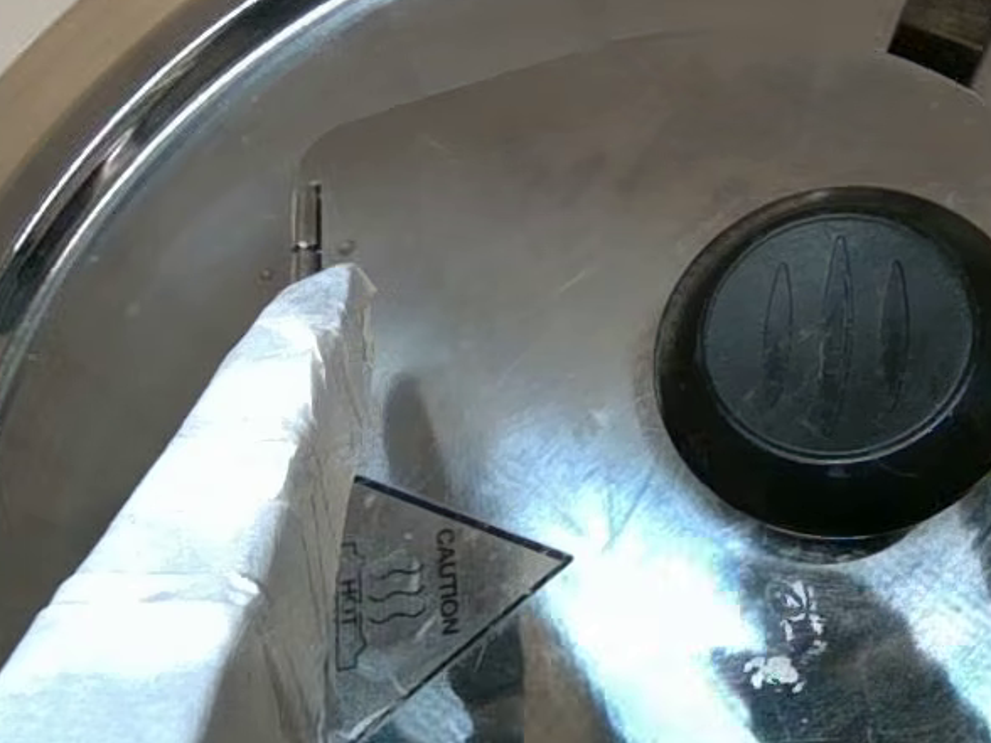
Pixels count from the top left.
Is the breadth of the black knob smaller than 7.2 cm? Answer in JSON. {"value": true}
